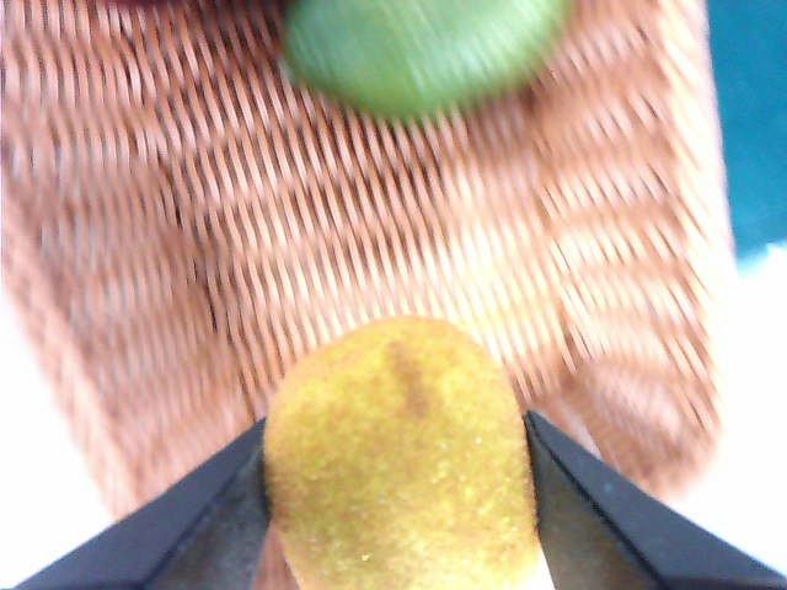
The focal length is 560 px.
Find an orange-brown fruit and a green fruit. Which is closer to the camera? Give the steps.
Orange-brown fruit: pixel (401, 462), depth ≈ 9.0 cm
Green fruit: pixel (419, 48), depth ≈ 15.5 cm
Depths: 9.0 < 15.5
Closer to the camera: orange-brown fruit
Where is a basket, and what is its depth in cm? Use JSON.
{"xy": [369, 246], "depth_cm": 21.4}
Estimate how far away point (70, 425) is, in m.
0.163
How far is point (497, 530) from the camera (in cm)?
9.2
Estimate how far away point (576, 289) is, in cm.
20.9
